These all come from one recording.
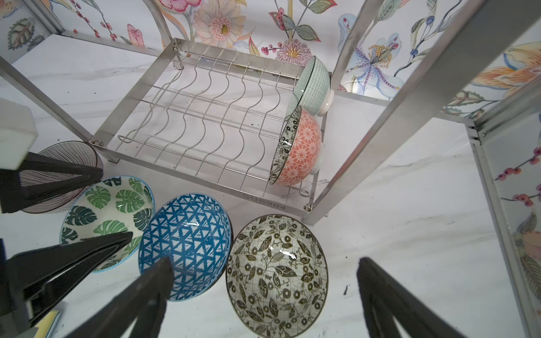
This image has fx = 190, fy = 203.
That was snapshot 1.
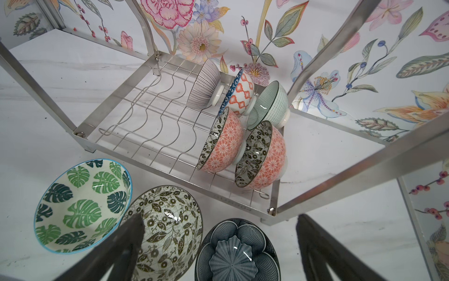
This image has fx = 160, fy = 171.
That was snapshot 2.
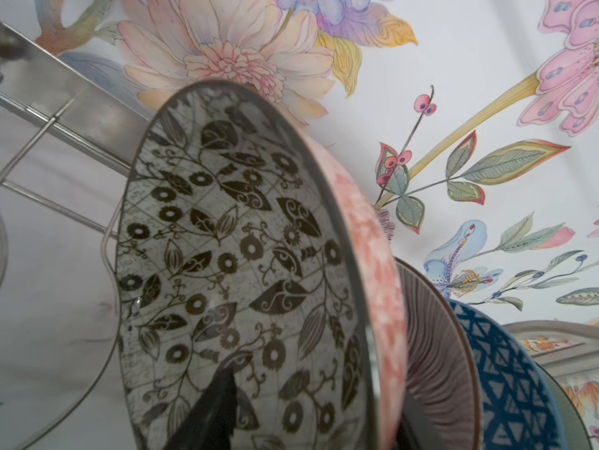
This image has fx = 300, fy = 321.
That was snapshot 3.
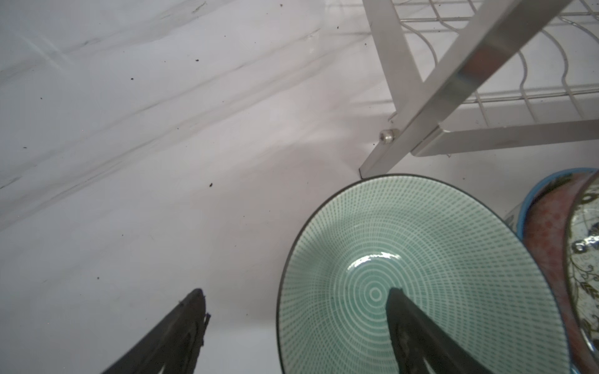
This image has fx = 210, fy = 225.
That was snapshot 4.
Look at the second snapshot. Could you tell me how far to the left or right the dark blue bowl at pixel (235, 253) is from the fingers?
3.0cm to the right
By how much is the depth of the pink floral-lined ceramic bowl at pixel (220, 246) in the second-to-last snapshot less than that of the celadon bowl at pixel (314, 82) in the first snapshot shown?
16.1cm
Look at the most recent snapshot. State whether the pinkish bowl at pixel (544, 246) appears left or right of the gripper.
right
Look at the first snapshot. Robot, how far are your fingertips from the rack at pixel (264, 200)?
around 17.7cm
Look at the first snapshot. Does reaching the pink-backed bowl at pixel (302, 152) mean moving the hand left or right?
right
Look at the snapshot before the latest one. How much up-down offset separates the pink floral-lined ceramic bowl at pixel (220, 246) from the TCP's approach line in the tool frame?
1.7cm up
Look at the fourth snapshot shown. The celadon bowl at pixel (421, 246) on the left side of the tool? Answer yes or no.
no
